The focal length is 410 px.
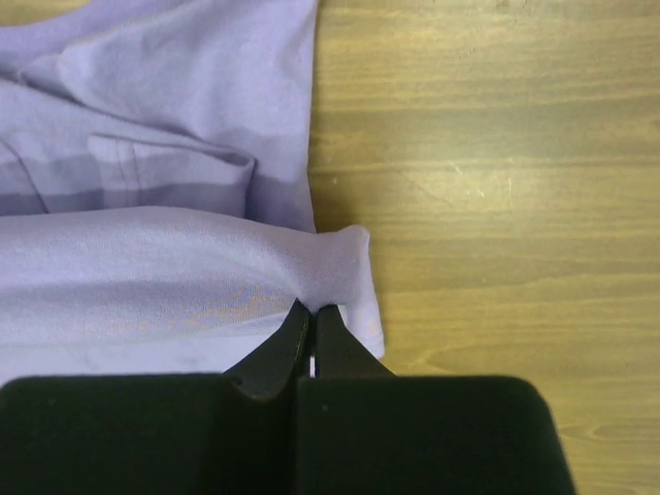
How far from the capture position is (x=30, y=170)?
183mm

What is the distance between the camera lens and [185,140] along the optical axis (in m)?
0.175

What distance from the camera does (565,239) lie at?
20.7cm

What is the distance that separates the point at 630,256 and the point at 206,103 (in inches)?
8.69

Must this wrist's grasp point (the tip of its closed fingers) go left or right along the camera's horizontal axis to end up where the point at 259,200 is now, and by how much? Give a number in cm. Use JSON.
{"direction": "left", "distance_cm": 2.8}

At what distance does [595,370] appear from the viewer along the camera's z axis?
252 millimetres

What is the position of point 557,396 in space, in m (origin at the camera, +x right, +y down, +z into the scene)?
(0.148, 0.096, 0.265)

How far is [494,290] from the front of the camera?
8.87 inches

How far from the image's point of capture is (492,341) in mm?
244

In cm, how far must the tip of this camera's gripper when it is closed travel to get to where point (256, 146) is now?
7.6

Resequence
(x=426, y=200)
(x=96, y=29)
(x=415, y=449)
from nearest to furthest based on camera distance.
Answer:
(x=415, y=449) → (x=96, y=29) → (x=426, y=200)

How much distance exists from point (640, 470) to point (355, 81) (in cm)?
34.6

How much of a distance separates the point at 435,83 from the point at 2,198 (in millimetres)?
203

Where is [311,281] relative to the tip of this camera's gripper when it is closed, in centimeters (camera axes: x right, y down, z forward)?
(-0.1, -0.9, -1.3)

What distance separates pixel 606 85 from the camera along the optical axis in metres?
0.169

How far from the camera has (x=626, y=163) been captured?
0.185m

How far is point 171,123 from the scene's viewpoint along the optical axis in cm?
17.4

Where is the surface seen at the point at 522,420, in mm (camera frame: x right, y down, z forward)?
(15, 13, 32)

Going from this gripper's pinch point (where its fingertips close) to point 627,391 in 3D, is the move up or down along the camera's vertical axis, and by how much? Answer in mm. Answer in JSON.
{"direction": "down", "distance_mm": 71}

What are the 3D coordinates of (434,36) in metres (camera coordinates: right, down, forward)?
(0.042, -0.087, 0.164)

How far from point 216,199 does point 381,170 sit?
0.078m

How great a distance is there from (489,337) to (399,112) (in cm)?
14.4

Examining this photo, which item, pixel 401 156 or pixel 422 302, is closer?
pixel 401 156

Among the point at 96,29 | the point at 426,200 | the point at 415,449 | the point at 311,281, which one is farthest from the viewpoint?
the point at 426,200

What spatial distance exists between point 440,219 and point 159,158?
136 millimetres

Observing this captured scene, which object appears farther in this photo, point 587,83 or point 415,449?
point 587,83
